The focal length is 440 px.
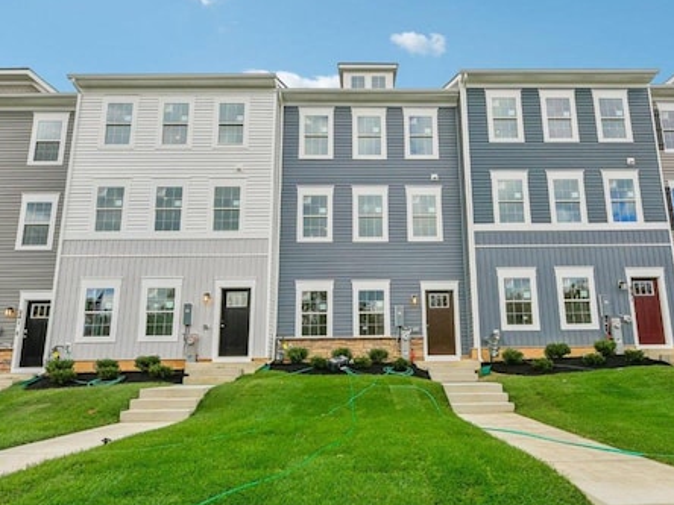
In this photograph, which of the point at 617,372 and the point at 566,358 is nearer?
the point at 617,372

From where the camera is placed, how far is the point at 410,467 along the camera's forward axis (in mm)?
3762

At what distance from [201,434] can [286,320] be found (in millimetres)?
7085

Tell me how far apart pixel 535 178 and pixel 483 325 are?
4.68m

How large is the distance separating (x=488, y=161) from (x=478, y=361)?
5.84 meters

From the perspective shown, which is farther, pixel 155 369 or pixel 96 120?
pixel 96 120

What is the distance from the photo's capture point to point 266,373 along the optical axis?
10367 millimetres

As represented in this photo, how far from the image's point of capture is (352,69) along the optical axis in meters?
15.5

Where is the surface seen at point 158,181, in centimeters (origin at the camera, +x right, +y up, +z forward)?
(-508, 205, 1327)

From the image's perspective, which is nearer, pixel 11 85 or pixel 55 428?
pixel 55 428

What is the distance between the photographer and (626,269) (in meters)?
11.8

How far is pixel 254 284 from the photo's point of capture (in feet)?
40.6

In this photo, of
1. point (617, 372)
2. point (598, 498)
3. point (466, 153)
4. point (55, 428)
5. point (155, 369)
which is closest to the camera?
point (598, 498)

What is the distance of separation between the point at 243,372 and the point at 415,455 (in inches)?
300

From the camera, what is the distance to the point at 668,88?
13.0m

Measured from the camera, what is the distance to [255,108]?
1344cm

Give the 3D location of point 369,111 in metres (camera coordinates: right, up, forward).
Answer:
(1.06, 4.43, 13.90)

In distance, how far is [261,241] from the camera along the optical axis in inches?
496

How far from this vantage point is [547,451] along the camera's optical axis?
4547 millimetres

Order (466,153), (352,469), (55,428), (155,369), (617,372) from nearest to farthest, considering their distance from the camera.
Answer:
(352,469) → (55,428) → (617,372) → (155,369) → (466,153)

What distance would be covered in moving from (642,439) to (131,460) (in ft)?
18.0

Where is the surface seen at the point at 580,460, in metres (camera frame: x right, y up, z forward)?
(2.36, -2.02, 4.06)

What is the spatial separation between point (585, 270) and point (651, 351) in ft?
8.74
